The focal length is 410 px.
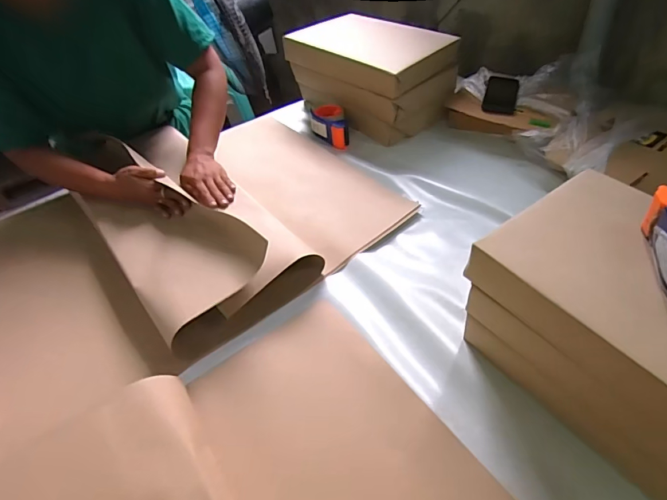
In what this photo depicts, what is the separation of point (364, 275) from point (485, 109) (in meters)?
0.571

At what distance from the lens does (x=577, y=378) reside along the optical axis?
1.416 feet

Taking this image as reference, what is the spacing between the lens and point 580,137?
0.803 meters

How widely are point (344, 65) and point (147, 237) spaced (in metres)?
0.616

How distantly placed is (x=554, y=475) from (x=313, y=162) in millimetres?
810

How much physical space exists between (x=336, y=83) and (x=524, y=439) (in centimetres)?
94.5

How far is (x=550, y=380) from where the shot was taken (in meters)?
0.474

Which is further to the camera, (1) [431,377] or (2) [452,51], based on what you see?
(2) [452,51]

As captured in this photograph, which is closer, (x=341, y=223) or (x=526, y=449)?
(x=526, y=449)

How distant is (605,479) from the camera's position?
443 mm

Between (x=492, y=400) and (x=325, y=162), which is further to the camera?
(x=325, y=162)

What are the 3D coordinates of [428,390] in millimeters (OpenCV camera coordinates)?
(137, 200, 564)

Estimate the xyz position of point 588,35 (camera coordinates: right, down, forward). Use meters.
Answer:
(0.650, -0.547, 0.952)

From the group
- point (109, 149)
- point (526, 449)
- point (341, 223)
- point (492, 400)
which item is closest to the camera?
point (526, 449)

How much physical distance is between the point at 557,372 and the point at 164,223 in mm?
700

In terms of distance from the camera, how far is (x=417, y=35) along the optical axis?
1034 millimetres

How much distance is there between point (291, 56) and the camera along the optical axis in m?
1.163

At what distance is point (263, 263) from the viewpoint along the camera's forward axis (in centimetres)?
66.0

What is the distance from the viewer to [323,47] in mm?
1057

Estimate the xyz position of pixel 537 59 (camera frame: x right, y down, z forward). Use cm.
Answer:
(62.5, -58.3, 116.3)

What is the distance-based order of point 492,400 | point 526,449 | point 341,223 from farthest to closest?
1. point 341,223
2. point 492,400
3. point 526,449

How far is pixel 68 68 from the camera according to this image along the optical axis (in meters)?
0.906

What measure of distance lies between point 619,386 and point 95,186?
0.905 m
